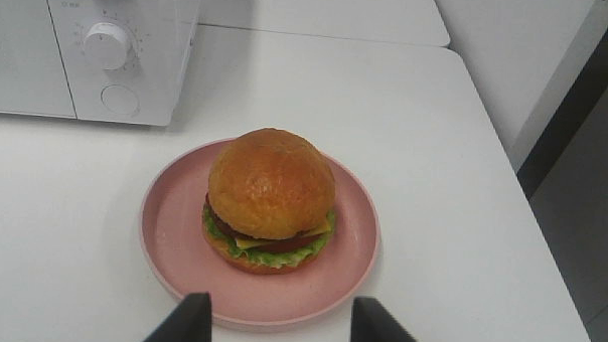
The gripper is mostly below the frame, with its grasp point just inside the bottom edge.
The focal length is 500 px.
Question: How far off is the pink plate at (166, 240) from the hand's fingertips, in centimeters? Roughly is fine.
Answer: 32

